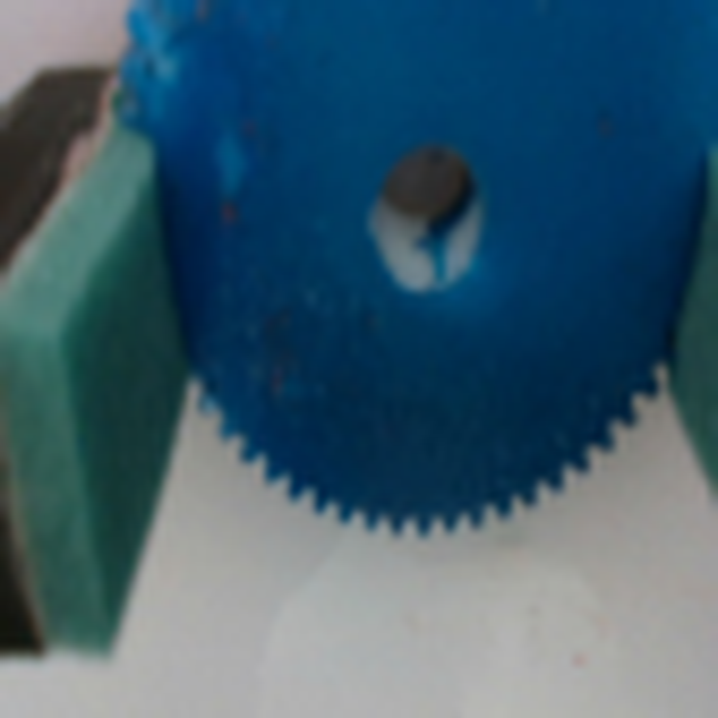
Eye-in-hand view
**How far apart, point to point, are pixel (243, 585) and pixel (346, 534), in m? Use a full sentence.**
The Euclidean distance from pixel (243, 585) to pixel (346, 534) measures 0.066 m.

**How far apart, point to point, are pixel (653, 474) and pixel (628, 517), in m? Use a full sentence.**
The Euclidean distance from pixel (653, 474) to pixel (628, 517) measures 0.026 m.

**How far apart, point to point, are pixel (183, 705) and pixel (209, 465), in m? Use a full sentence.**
The Euclidean distance from pixel (183, 705) to pixel (209, 465) measures 0.173 m.

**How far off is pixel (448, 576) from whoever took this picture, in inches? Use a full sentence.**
Seen from the camera, pixel (448, 576) lies at a depth of 12.6 in.

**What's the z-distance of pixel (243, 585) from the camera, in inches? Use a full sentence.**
The camera is separated from pixel (243, 585) by 13.0 in.

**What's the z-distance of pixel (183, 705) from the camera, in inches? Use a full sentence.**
From the lens, pixel (183, 705) is about 14.1 in away.

